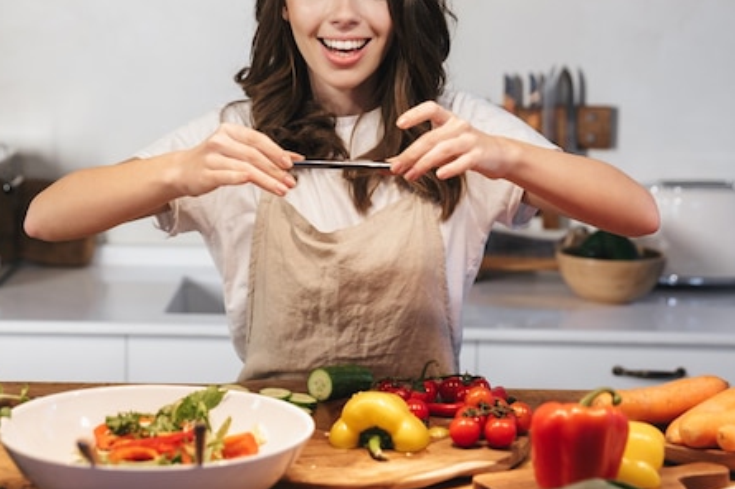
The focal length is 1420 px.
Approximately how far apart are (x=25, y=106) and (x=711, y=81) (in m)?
1.90

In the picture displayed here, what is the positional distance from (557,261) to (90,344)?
124 centimetres

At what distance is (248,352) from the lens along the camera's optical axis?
2424 mm

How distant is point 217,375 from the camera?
329 centimetres

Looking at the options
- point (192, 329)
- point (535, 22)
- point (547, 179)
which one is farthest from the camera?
point (535, 22)

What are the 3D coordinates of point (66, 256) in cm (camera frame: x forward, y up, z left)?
(389, -3, 83)

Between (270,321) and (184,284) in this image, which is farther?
(184,284)

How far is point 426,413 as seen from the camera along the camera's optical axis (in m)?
1.94

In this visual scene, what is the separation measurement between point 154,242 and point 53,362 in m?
0.77

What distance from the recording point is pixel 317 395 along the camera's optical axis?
205 cm

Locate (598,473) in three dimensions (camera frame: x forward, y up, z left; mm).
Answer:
(1588, -254, -257)

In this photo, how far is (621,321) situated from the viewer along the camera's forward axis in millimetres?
3374

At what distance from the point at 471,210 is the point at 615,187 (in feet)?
1.05

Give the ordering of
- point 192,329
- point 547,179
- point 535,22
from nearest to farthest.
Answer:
point 547,179 → point 192,329 → point 535,22

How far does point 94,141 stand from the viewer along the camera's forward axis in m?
3.94

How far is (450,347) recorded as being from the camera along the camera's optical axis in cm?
244

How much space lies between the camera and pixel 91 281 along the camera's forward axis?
375cm

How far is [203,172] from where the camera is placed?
2.01 metres

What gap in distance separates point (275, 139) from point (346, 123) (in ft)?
0.48

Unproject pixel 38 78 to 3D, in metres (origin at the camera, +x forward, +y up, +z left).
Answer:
(3.91, 0.46, 0.91)

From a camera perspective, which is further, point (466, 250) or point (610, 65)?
point (610, 65)

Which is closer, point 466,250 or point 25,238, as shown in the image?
point 466,250

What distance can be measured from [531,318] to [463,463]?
163 cm
